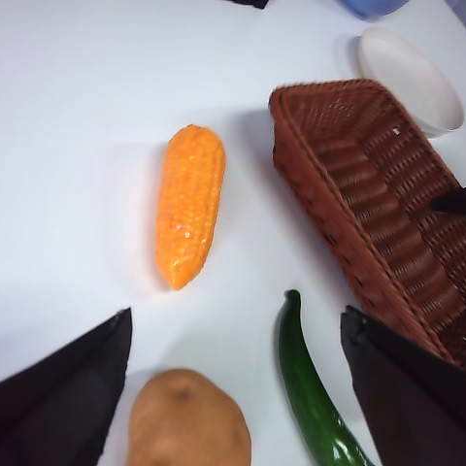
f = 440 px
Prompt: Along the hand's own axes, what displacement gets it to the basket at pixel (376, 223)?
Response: right: 13.7 cm, down: 7.2 cm, forward: 29.7 cm

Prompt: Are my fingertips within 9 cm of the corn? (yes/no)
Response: no

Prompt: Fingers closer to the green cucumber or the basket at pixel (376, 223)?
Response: the green cucumber

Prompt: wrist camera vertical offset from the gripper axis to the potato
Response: down: 8.6 cm

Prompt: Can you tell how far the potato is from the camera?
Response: 21.0 cm

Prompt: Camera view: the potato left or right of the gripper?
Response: left

